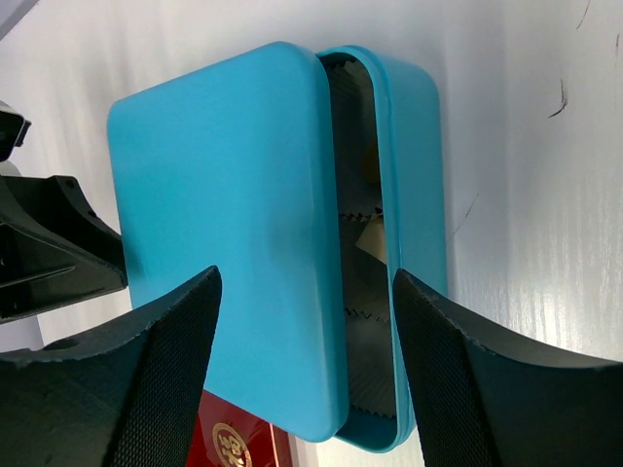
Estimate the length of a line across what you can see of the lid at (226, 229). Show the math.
Real size ≈ 18.0 cm
Edges: (215, 65), (239, 405)
Size in pixels = √((239 - 215)² + (405 - 65)²) = 341 px
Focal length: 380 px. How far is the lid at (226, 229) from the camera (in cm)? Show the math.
Depth = focal length × real size / size in pixels = 380 × 18.0 / 341 = 20.1 cm
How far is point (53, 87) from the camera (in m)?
0.46
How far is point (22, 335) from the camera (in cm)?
69.6
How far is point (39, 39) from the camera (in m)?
0.45
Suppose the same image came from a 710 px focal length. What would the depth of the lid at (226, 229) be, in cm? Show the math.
Depth = focal length × real size / size in pixels = 710 × 18.0 / 341 = 37.5 cm
